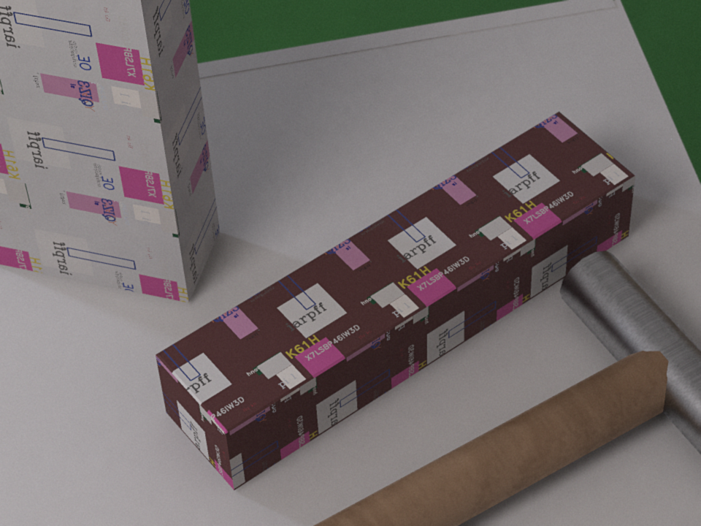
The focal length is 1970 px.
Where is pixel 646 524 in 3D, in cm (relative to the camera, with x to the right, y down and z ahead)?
(10.9, 9.6, 72.7)

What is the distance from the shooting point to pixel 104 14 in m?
0.684

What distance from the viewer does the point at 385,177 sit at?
33.15 inches

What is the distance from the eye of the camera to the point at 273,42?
4.736 ft

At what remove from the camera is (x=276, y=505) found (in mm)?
738

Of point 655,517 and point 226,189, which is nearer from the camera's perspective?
point 655,517

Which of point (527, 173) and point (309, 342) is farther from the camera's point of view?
point (527, 173)

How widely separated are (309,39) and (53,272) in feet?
2.168

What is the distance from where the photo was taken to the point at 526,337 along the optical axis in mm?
784

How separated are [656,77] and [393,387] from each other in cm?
69.1

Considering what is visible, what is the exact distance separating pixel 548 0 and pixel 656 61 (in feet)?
0.328

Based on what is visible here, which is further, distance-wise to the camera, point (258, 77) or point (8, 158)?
point (258, 77)

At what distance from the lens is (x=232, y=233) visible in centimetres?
82.5

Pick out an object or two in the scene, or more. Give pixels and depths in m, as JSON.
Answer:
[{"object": "box", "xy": [393, 298], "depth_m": 0.750}]

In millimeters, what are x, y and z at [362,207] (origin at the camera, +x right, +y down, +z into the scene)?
(5, -24, 832)

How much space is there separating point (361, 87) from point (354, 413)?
0.178 meters

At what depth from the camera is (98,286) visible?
80.9 centimetres

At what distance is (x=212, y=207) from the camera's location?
80.7cm
